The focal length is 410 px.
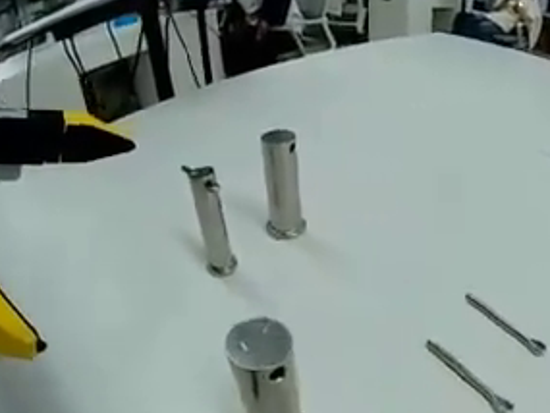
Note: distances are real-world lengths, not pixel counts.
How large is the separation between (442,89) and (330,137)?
23.2 centimetres

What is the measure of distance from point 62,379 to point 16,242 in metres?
0.168

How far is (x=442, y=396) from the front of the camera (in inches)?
5.88

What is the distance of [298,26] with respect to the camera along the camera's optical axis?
2.268m

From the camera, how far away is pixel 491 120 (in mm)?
407

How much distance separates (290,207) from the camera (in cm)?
24.5

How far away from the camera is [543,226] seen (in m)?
0.241

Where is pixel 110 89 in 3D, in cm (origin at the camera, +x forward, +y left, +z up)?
(226.5, 98.3, 72.9)

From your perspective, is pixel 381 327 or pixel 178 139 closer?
pixel 381 327

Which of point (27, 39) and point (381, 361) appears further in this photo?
point (27, 39)

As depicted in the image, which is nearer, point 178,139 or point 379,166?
point 379,166

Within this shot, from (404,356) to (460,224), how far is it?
0.383 feet

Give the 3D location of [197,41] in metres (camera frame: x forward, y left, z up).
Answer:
(1.966, 0.400, 0.858)

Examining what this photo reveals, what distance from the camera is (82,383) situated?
0.174m

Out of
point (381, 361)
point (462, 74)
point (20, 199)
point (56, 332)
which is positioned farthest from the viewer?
point (462, 74)

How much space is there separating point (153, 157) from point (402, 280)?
271mm

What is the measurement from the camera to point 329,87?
51.8 centimetres

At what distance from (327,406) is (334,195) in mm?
166

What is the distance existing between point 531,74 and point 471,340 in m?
0.660

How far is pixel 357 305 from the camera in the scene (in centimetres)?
20.1

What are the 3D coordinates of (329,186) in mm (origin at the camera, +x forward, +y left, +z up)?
(303, -40, 15)

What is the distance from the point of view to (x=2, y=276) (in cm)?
25.5

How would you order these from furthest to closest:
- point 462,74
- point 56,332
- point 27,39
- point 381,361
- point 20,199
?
point 462,74
point 27,39
point 20,199
point 56,332
point 381,361
